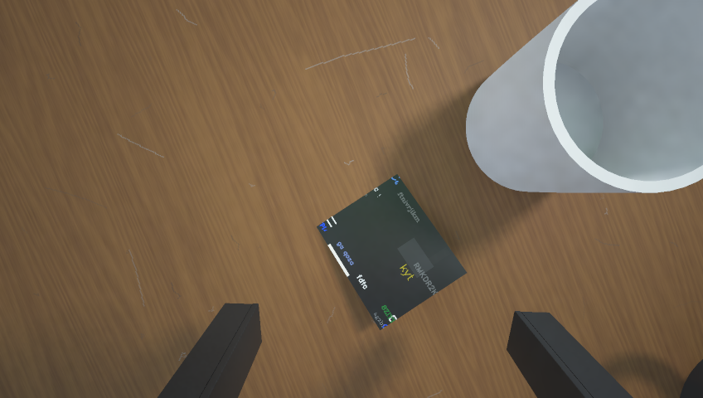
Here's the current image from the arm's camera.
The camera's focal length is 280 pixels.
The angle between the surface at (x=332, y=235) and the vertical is 78°.
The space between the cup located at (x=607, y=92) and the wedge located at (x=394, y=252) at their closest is 3cm.
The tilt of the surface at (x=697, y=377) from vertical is 0°.
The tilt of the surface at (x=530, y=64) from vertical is 0°.
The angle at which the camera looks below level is 88°.
